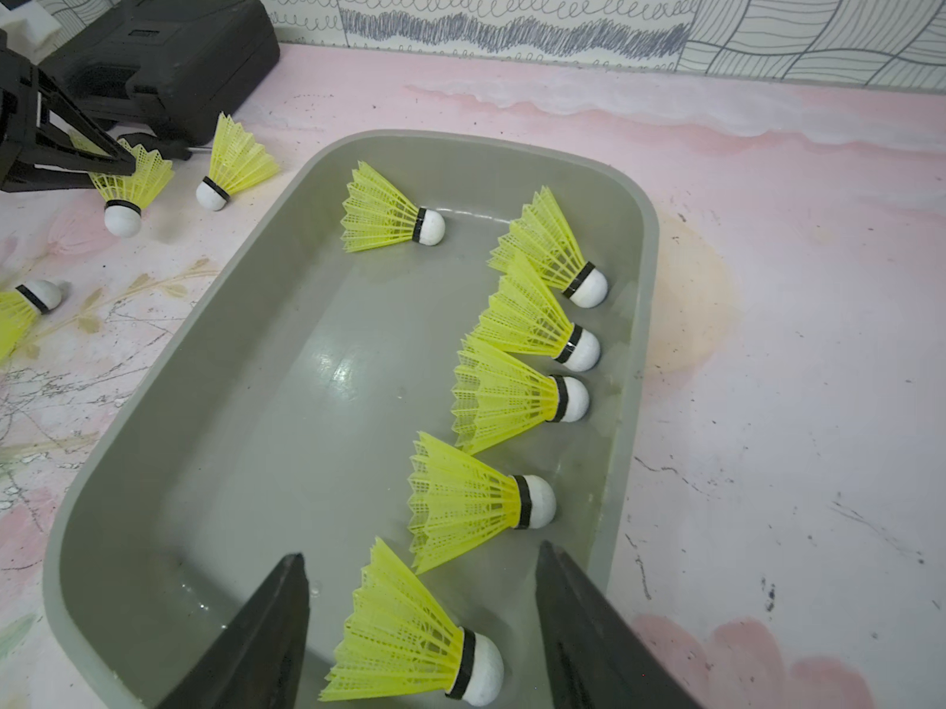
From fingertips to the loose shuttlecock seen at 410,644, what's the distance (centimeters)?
roughly 10.3 centimeters

